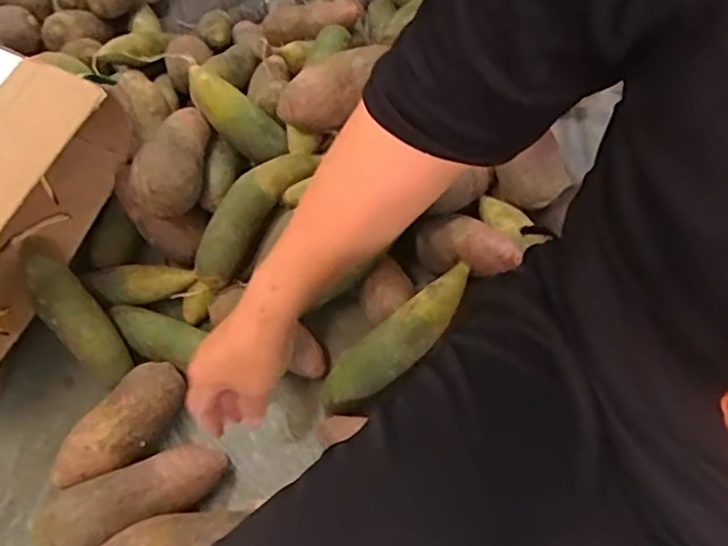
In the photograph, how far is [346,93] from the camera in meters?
0.743

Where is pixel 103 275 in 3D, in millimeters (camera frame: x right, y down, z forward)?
(-315, 3, 778)

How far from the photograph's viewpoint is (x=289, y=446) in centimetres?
71.0

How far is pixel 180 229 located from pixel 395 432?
559 millimetres

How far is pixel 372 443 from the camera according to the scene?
28.6 cm

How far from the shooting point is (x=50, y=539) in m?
0.587

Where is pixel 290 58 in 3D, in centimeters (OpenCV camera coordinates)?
(-10.5, -30.6, 92.2)

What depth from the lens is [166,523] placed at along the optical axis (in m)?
0.588

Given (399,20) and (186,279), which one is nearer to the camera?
(186,279)

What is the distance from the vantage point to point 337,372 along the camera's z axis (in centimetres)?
71.1

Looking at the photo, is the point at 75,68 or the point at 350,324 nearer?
the point at 350,324

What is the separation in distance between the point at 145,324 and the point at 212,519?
245mm

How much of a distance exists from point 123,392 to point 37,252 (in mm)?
241

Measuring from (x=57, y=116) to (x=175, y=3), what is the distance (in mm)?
610

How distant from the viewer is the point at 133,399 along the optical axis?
2.209 feet

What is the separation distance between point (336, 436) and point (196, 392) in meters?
0.229

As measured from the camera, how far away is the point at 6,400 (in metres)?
0.715

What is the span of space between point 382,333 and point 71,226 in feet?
1.392

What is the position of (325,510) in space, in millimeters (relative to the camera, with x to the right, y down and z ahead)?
(-15, 94, 255)

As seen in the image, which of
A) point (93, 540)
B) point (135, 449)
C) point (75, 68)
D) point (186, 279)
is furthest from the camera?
point (75, 68)

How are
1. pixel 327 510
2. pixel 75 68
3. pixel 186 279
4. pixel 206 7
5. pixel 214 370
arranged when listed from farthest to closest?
1. pixel 206 7
2. pixel 75 68
3. pixel 186 279
4. pixel 214 370
5. pixel 327 510

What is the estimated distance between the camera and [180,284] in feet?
2.530

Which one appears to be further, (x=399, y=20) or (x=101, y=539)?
(x=399, y=20)
